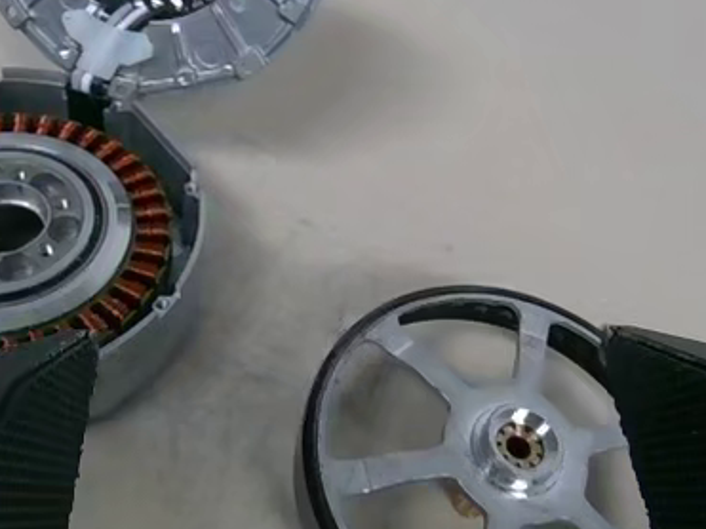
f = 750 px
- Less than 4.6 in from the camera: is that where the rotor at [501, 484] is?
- Nope.
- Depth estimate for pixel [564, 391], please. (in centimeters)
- 19.4 cm.
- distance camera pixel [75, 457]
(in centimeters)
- 9.1 cm.
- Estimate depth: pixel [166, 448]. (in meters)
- 0.165 m.
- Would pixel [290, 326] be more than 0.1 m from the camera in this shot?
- Yep.
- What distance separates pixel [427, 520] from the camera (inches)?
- 6.6 in.
